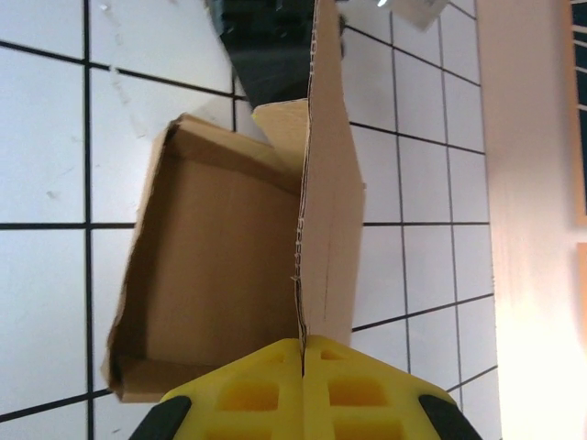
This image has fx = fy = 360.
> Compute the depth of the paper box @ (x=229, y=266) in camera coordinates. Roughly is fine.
11 inches
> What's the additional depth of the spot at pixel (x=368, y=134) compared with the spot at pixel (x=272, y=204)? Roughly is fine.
3 inches
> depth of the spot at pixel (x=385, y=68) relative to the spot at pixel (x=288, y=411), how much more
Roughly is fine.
13 inches
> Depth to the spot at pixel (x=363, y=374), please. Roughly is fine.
3 inches
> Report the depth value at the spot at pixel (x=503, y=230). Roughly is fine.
20 inches
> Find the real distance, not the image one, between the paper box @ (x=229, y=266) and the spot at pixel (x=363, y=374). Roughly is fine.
8 inches
